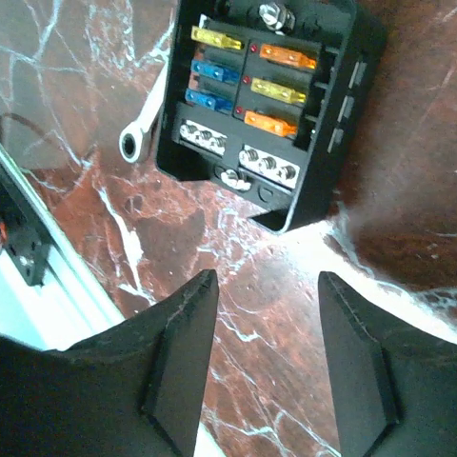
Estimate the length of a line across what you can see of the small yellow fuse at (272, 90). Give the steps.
Physical size ≈ 2.2 cm
Endpoints: (251, 83), (304, 100)
Apparent size = √((304 - 251)² + (100 - 83)²) = 56 px
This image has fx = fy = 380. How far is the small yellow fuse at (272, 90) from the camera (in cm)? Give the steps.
Depth = focal length · physical size / apparent size = 380 · 2.2 / 56 = 14.9 cm
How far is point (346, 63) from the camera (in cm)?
12.6
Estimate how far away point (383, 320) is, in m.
0.091
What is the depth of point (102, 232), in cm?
28.7
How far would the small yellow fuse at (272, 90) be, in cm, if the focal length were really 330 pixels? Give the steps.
Depth = focal length · physical size / apparent size = 330 · 2.2 / 56 = 13.0 cm
